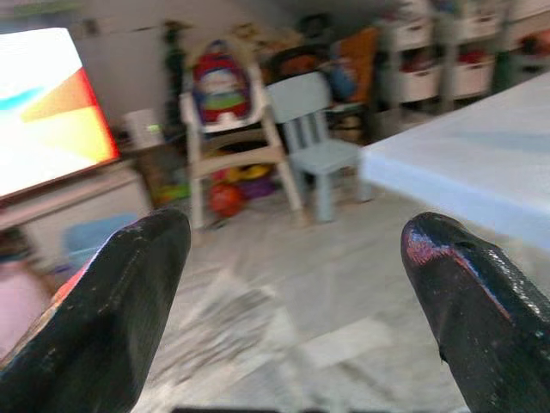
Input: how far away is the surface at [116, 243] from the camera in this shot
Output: 0.073 meters
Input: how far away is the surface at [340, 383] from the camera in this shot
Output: 0.950 meters
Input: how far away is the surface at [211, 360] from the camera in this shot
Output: 1.084 meters
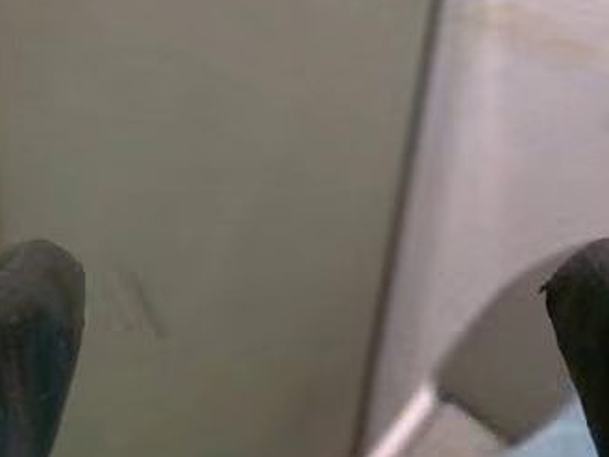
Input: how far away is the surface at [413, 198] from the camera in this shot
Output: 0.811 meters
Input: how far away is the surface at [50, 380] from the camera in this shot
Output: 0.086 meters
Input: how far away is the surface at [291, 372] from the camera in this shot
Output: 0.815 meters
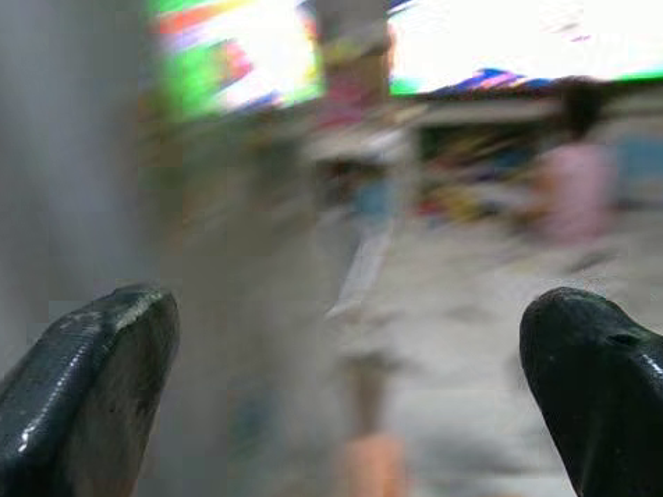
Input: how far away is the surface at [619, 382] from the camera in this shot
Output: 0.072 meters
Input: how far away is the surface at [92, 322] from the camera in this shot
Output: 0.074 meters
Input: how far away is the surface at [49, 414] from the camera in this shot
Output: 0.059 meters
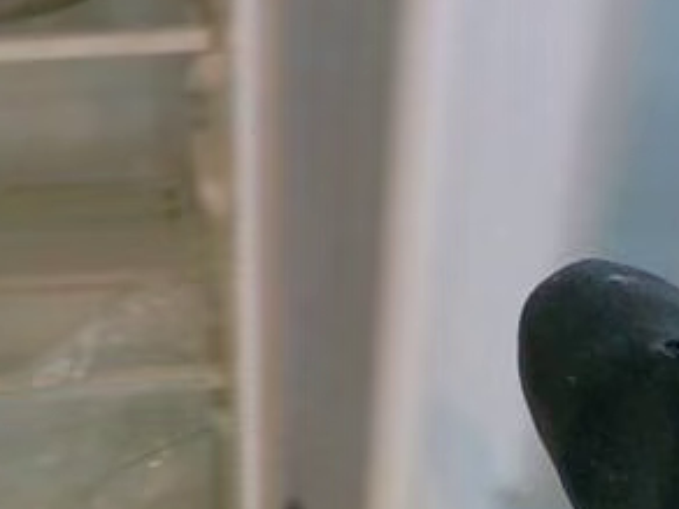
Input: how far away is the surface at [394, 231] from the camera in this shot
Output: 0.263 meters
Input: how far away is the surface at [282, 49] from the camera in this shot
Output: 0.266 meters
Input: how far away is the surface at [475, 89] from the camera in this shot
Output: 0.237 meters
